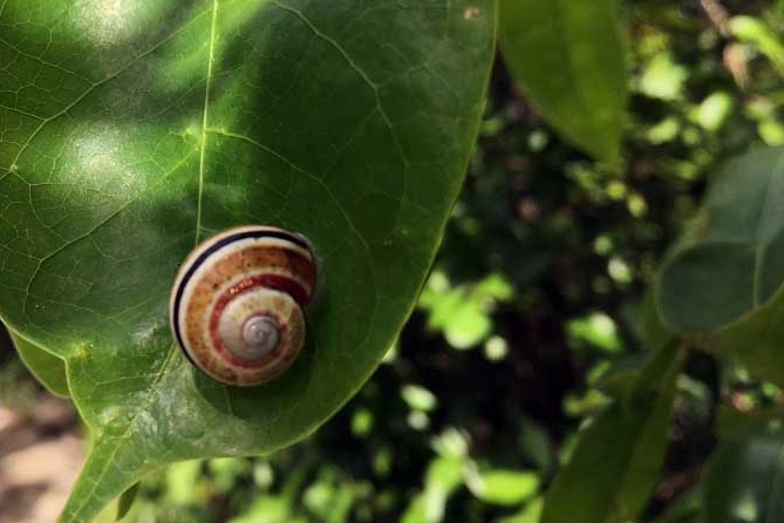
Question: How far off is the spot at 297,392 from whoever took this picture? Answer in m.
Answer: About 0.136 metres.

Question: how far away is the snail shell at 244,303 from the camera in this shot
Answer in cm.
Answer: Roughly 14.0 centimetres.

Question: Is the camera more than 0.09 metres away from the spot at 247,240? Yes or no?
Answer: yes

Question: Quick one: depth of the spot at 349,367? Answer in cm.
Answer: 13.4 centimetres from the camera.

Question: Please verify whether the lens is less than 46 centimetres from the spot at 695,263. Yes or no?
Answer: yes

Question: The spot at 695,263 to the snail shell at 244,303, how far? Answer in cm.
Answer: That's roughly 10.3 centimetres.

